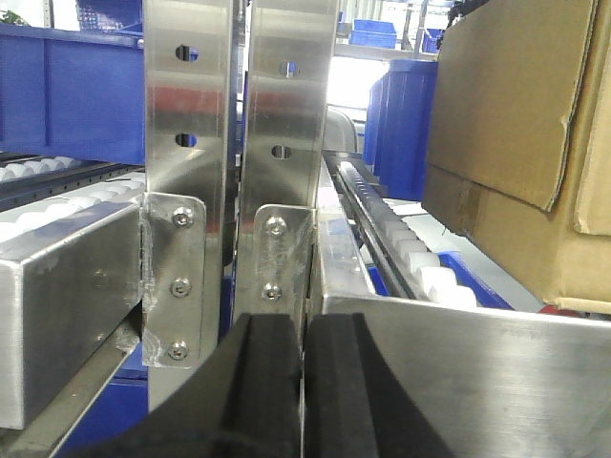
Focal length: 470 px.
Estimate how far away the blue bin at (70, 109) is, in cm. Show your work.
Actual size: about 16.7 cm
Opposite edges: (66, 156), (77, 32)
Size in the image = sqrt((77 - 66)^2 + (156 - 32)^2) = 124 px
Depth = focal length * actual size / size in the image = 470 * 16.7 / 124 = 63.3 cm
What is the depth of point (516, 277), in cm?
34.1
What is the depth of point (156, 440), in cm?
6.3
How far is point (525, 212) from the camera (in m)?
0.330
